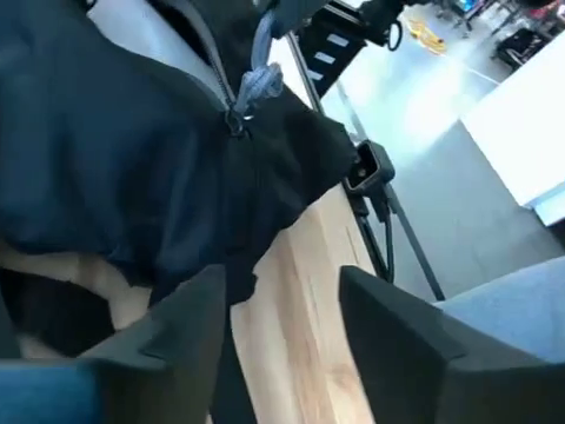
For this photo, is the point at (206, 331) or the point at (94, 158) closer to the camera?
The point at (206, 331)
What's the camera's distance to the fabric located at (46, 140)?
Around 6.8 in
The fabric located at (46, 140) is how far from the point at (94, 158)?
Around 0.9 in
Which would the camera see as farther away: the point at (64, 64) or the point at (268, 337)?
The point at (268, 337)
